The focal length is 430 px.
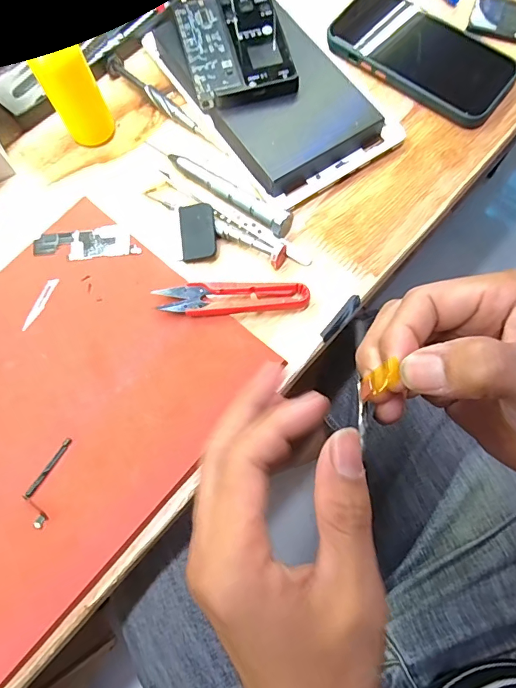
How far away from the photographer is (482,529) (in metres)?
0.381

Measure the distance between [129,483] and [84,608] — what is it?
0.075 metres

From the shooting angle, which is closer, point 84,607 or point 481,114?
point 84,607

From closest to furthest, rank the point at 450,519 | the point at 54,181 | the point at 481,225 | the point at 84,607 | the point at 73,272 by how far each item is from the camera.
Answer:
the point at 84,607 → the point at 73,272 → the point at 54,181 → the point at 450,519 → the point at 481,225

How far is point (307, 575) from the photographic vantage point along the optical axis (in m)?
0.156

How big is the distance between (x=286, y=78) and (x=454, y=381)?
10.63 inches

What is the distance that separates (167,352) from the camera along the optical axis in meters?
0.287

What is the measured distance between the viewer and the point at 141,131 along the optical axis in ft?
1.159

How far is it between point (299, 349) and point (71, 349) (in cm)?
15.2

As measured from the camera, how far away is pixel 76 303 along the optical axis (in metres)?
0.301

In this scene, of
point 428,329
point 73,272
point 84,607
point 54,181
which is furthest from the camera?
point 54,181

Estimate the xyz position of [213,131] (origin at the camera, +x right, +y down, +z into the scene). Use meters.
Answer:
(-0.034, -0.164, 0.346)

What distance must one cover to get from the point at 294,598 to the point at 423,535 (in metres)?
0.306

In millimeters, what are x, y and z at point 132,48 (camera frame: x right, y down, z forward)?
(-102, -241, 371)

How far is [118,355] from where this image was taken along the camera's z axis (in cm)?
28.8

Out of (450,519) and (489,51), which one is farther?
(450,519)

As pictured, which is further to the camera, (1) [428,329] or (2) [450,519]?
(2) [450,519]

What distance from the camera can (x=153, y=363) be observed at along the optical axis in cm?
28.5

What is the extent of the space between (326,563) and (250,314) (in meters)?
0.182

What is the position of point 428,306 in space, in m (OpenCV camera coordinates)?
(0.073, -0.016, 0.182)

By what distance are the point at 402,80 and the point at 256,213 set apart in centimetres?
16.7

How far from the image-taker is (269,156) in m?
0.312

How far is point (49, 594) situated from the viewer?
0.241 metres
